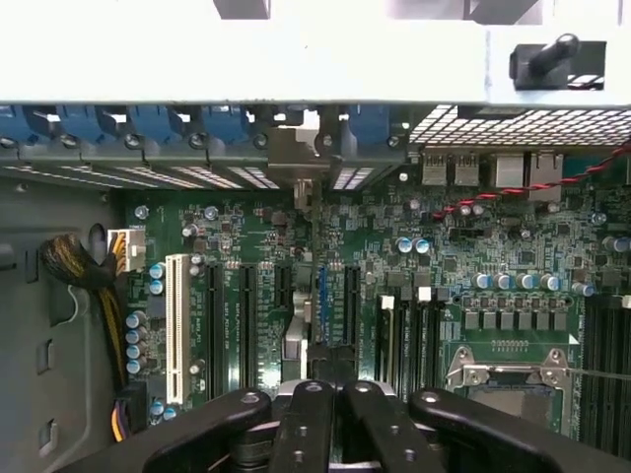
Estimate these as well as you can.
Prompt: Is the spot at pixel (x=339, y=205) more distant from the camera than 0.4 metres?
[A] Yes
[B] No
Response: B

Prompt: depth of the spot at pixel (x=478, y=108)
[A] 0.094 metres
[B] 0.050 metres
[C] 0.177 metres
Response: A

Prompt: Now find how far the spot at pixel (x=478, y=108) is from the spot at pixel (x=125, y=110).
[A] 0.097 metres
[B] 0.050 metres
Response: A

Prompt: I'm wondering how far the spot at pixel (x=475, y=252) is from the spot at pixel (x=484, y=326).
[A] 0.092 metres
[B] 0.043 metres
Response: B

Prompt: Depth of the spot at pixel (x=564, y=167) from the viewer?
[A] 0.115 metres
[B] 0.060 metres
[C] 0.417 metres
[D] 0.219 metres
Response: D

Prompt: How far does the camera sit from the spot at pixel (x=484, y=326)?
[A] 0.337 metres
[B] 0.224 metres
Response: B

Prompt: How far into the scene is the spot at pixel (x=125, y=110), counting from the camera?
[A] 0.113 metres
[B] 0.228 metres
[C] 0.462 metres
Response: A

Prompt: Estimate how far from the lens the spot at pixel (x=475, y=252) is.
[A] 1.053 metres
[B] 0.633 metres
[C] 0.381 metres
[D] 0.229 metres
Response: D

